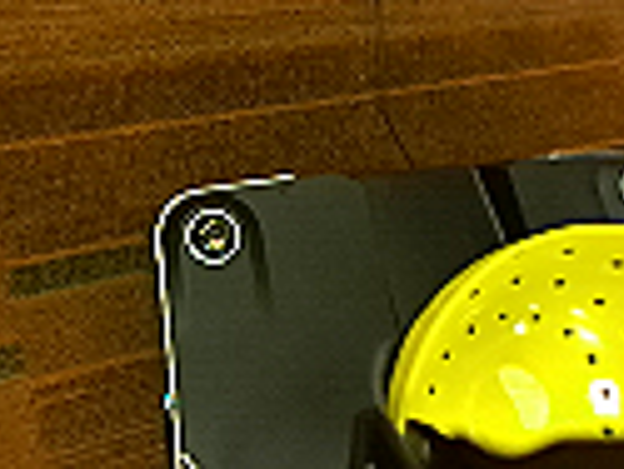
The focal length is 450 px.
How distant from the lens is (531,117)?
94.3 cm

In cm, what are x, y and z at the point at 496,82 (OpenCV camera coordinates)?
(38.0, -31.4, 93.6)

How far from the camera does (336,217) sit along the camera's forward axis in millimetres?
476

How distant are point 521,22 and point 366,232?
0.781 meters

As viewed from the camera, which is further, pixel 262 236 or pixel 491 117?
pixel 491 117

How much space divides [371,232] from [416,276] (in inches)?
2.68

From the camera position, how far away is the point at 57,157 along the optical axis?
28.10 inches

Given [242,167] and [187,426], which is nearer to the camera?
[187,426]

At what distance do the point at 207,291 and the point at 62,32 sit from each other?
1.957ft

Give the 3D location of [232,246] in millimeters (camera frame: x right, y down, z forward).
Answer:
(-78, 12, 444)

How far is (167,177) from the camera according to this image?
745mm

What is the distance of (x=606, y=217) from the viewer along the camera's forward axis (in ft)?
1.889

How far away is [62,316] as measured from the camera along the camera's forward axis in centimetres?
67.2

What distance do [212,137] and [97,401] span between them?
451 mm

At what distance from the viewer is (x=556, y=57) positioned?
3.230 feet

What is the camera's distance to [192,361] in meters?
0.413

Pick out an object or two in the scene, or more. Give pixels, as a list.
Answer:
- yellow bowl [566,341]

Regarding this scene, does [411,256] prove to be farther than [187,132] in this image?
No
